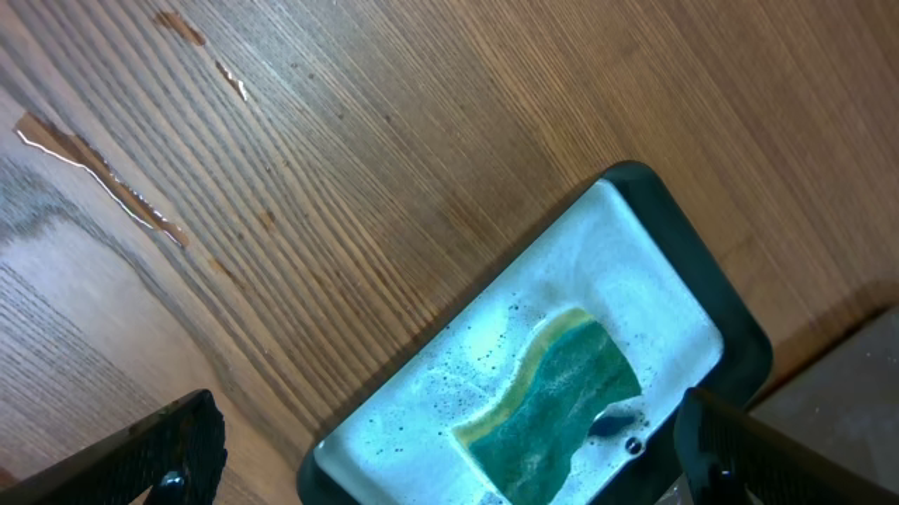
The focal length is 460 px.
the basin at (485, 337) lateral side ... right
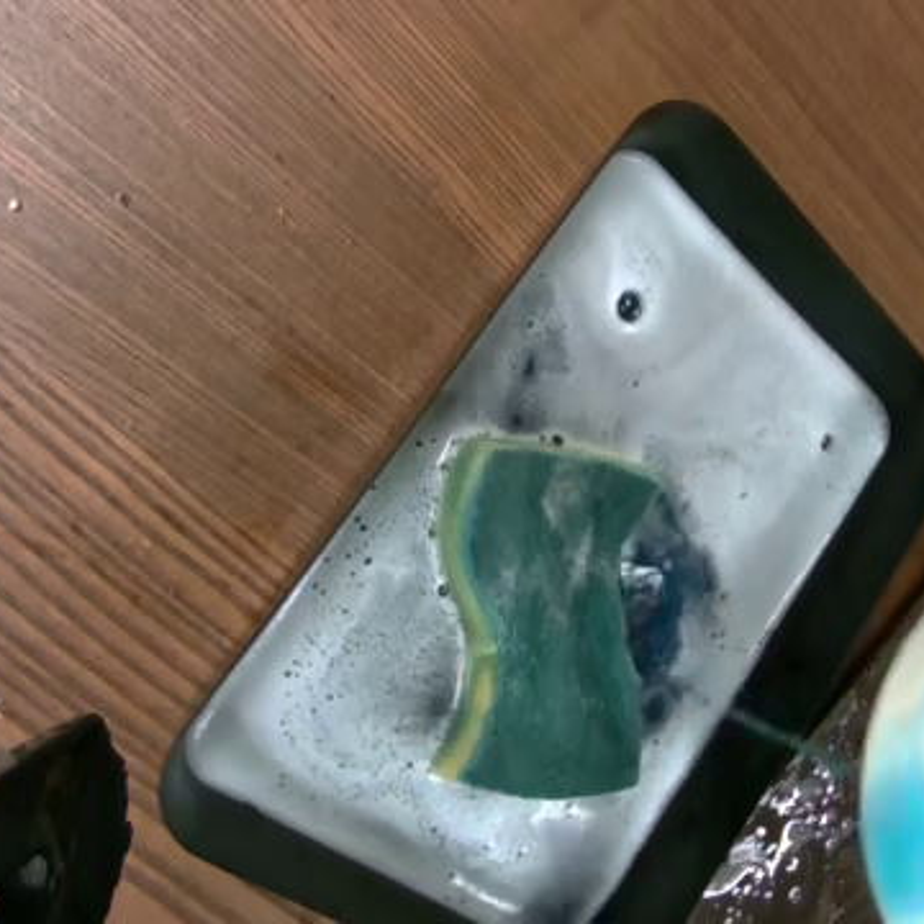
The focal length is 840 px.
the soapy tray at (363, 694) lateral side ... left
